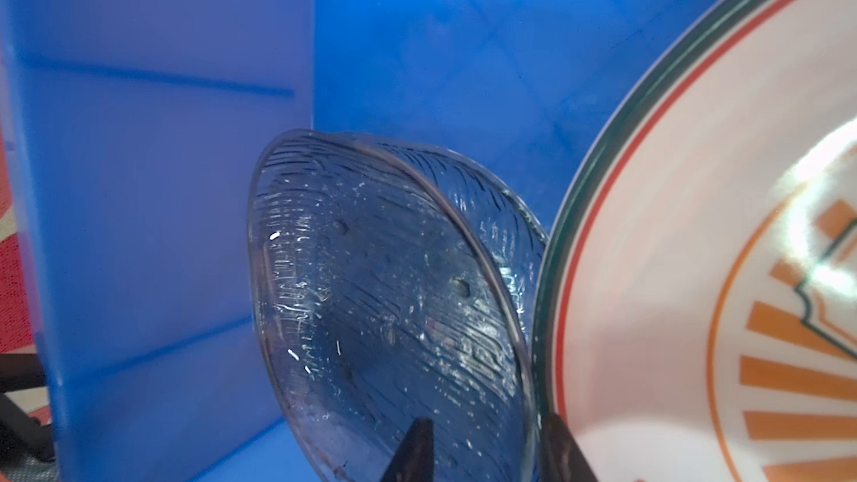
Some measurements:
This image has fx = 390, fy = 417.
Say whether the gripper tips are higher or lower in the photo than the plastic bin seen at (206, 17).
lower
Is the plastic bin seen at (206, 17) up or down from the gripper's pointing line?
up
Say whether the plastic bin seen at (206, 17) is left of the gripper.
yes
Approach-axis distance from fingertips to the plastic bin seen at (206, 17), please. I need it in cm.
approximately 9.9 centimeters
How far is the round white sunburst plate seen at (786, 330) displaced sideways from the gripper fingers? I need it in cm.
6.6 centimeters right
